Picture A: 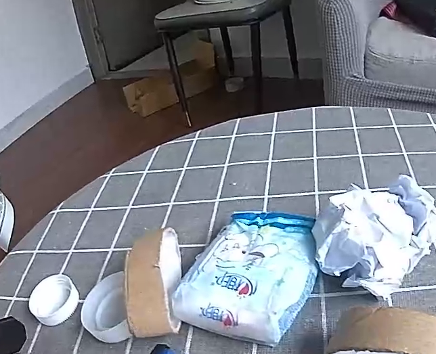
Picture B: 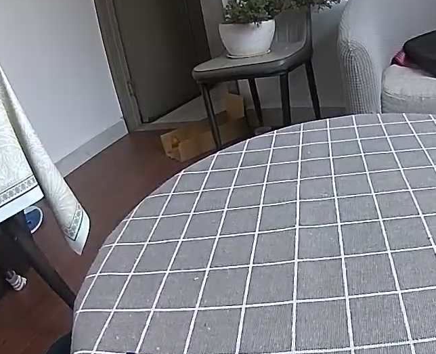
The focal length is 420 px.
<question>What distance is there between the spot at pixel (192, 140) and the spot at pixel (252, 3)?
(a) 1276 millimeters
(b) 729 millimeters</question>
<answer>(b) 729 millimeters</answer>
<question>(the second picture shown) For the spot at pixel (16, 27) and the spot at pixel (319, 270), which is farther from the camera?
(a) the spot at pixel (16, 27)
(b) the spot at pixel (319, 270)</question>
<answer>(a) the spot at pixel (16, 27)</answer>
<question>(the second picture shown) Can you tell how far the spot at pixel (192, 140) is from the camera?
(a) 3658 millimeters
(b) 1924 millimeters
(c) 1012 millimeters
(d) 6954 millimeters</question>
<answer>(b) 1924 millimeters</answer>
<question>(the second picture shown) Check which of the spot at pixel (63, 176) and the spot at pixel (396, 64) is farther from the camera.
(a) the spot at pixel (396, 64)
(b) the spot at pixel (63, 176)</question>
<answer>(b) the spot at pixel (63, 176)</answer>
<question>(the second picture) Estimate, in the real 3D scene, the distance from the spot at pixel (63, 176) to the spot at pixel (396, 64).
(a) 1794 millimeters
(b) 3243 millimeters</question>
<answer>(a) 1794 millimeters</answer>
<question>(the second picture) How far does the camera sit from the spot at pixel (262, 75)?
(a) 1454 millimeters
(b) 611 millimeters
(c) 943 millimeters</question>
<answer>(a) 1454 millimeters</answer>
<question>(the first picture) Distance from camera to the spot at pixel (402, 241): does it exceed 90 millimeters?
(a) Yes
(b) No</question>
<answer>(a) Yes</answer>
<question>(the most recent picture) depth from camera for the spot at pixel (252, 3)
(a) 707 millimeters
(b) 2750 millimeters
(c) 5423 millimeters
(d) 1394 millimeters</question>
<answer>(d) 1394 millimeters</answer>
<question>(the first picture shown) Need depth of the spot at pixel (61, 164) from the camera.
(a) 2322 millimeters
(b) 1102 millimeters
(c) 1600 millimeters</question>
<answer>(c) 1600 millimeters</answer>
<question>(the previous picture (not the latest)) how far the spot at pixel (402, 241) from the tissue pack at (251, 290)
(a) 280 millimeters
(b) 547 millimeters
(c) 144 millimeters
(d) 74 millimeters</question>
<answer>(d) 74 millimeters</answer>
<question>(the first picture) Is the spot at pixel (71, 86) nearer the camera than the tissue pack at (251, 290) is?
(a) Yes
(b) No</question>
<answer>(b) No</answer>
